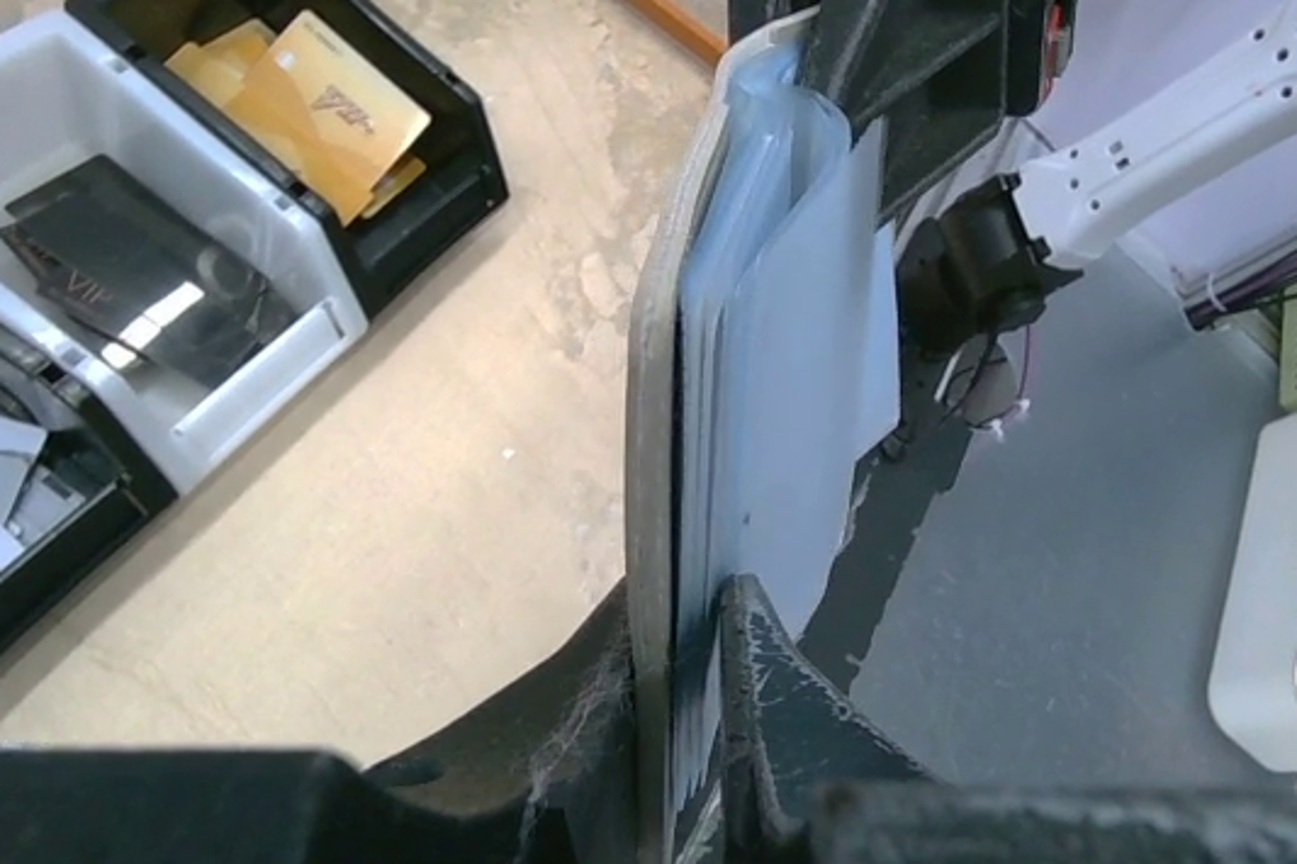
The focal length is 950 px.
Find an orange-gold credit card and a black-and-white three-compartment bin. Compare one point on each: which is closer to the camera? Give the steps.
Orange-gold credit card: pixel (312, 98), depth ≈ 50.1 cm
Black-and-white three-compartment bin: pixel (76, 86), depth ≈ 42.4 cm
Comparison: 42.4 < 50.1
Closer: black-and-white three-compartment bin
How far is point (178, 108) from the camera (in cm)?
42.1
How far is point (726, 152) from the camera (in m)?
0.138
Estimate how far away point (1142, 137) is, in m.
0.521
